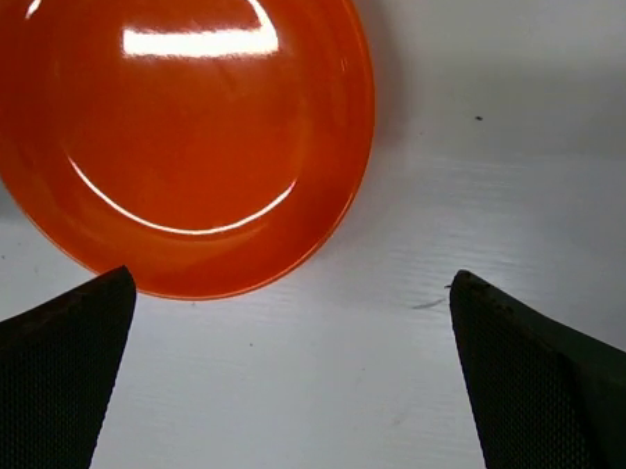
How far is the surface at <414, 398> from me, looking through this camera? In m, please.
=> About 0.24 meters.
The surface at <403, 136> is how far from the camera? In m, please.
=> About 0.20 meters.
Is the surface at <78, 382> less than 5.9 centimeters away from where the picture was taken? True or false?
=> False.
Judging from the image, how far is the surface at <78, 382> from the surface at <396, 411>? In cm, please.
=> About 16 centimeters.
